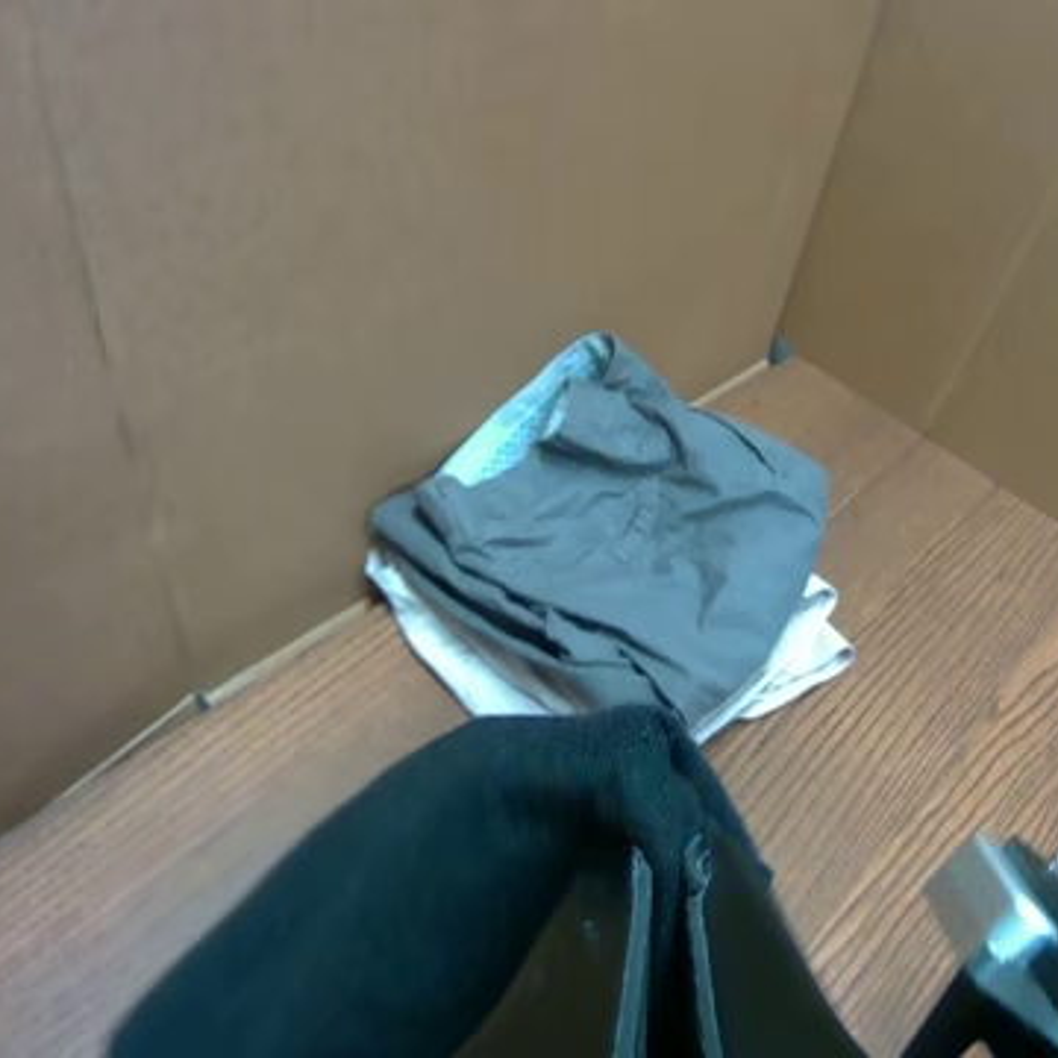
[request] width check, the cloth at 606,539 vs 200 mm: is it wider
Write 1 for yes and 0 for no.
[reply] 1
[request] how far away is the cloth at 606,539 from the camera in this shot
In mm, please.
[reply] 691 mm
